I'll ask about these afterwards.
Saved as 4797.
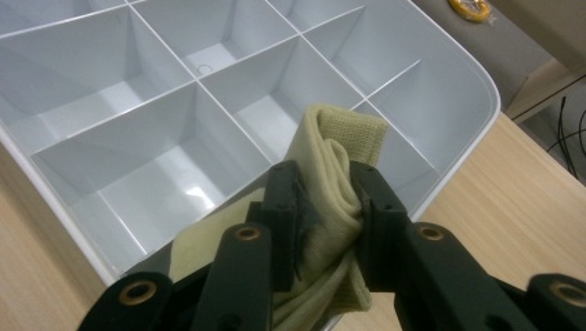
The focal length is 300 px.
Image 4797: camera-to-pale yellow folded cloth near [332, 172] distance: 8.6 centimetres.
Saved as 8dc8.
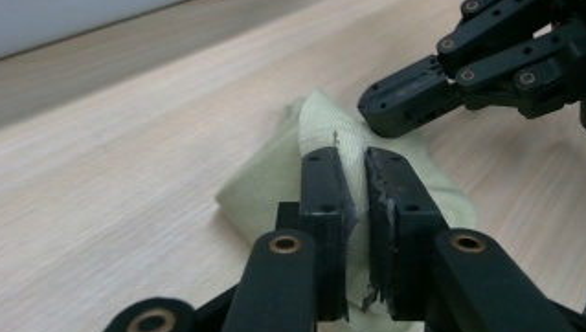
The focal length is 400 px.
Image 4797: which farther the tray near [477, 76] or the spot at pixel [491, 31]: The spot at pixel [491, 31].
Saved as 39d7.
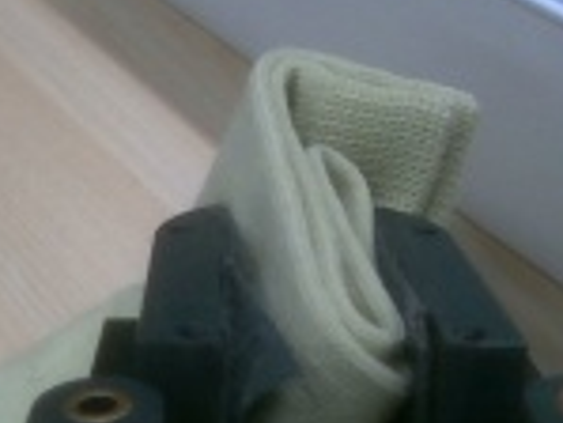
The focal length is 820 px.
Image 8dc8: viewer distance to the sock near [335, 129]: 11.8 centimetres.
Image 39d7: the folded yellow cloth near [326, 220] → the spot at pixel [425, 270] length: 1.2 centimetres.
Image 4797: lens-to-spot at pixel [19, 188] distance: 16.2 centimetres.
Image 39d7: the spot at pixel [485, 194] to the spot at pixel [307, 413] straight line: 13.5 centimetres.
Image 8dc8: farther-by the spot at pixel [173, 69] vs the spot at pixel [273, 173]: 6.9 centimetres.
